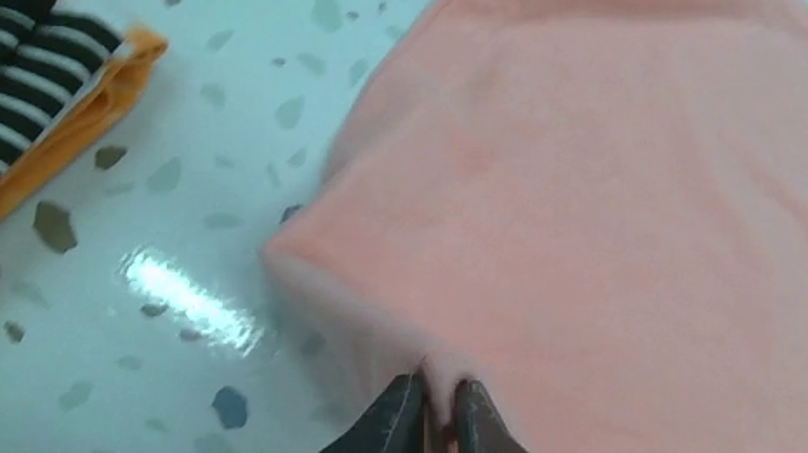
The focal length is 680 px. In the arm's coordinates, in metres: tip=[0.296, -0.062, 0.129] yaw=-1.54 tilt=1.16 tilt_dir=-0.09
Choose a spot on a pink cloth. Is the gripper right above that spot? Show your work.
Pink cloth: pixel (626, 195)
Where the gripper would land: (429, 403)
Offset right in the picture ≈ 0.117 m
Offset up in the picture ≈ 0.115 m
Picture right, in the arm's axes = (cos(yaw), sin(yaw)) = (cos(-1.54), sin(-1.54)) = (0.031, -1.000)
Picture up, in the arm's axes = (-sin(yaw), cos(yaw)) = (1.000, 0.031)
Move = offset right × picture right + offset up × picture up = 0.117 × (0.031, -1.000) + 0.115 × (1.000, 0.031) = (0.119, -0.113) m
New position = tip + move = (0.296, -0.062) + (0.119, -0.113) = (0.415, -0.175) m
Length of the move = √(0.119² + (-0.113)²) = 0.164 m
Lined up (within 0.02 m)? 0.164 ≥ 0.02, so no
